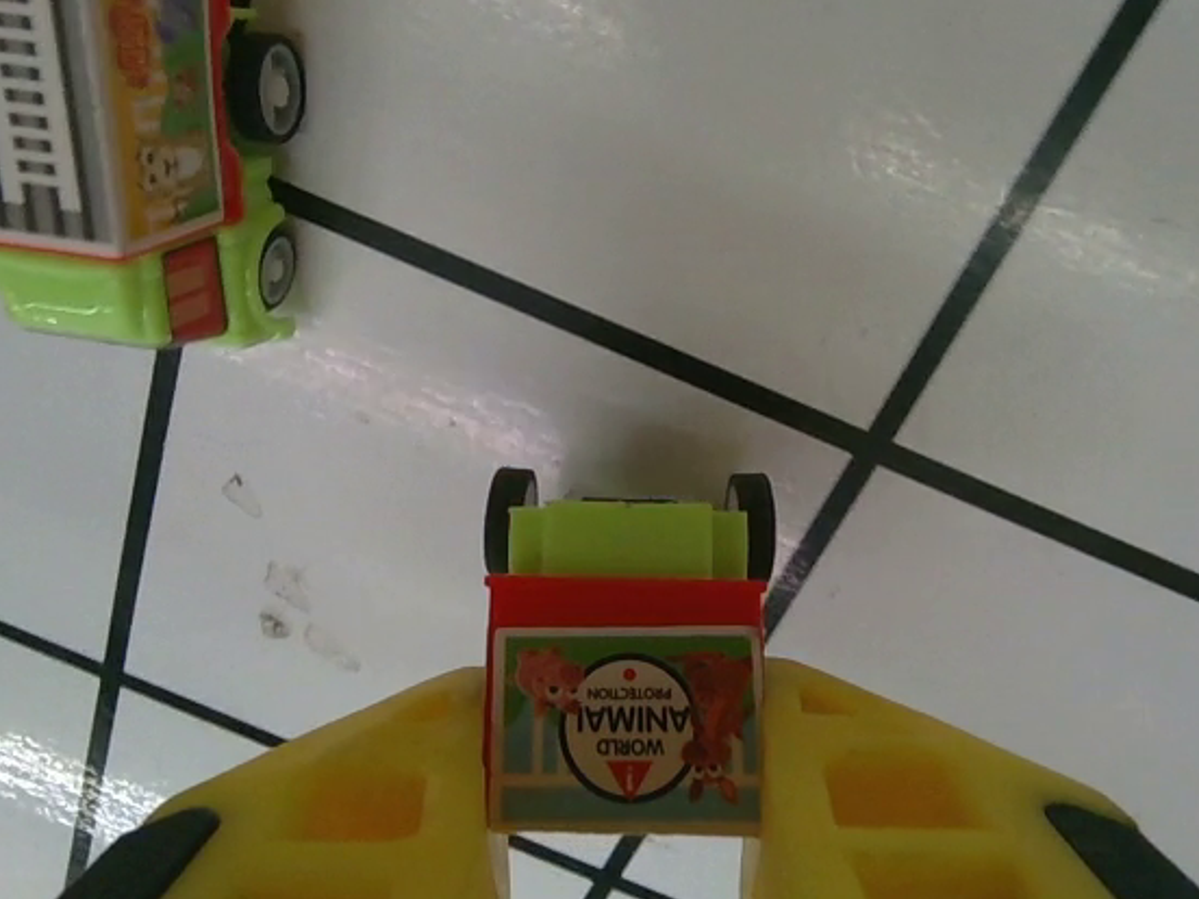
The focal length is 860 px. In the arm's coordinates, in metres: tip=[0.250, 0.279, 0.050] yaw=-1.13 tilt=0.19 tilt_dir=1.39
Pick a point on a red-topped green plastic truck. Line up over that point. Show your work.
Red-topped green plastic truck: pixel (622, 535)
Where the gripper would land: (622, 716)
Error right in the image ≈ 0.000 m
Error up in the image ≈ 0.022 m
Image right, in the arm's axes = (cos(yaw), sin(yaw)) = (cos(-1.13), sin(-1.13)) = (0.427, -0.904)
Image up, in the arm's axes = (-sin(yaw), cos(yaw)) = (0.904, 0.427)
Move = error right × image right + error up × image up = 0.000 × (0.427, -0.904) + 0.022 × (0.904, 0.427) = (0.020, 0.009) m
Target = tip + move = (0.250, 0.279) + (0.020, 0.009) = (0.270, 0.288) m
Distance to move = √(0.020² + 0.009²) = 0.022 m
Lined up to begin with (within 0.02 m)? 0.022 ≥ 0.02, so no
